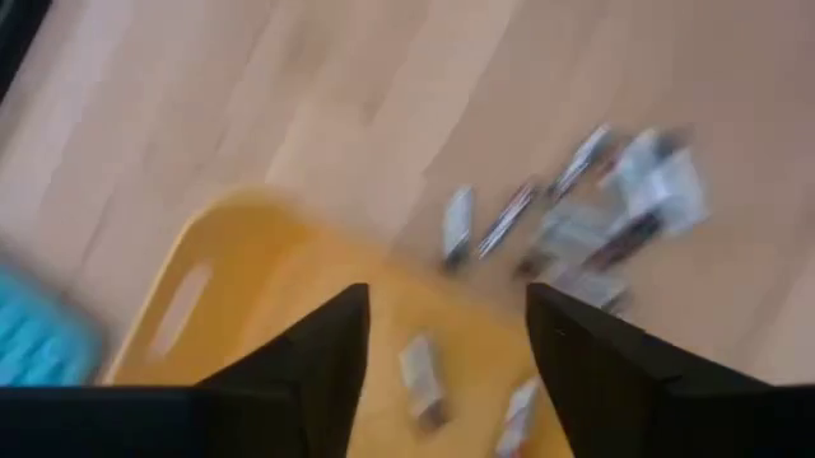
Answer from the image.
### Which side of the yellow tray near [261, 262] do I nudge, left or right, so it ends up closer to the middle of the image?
Left

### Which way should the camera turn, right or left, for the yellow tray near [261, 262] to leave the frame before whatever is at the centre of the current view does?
Right

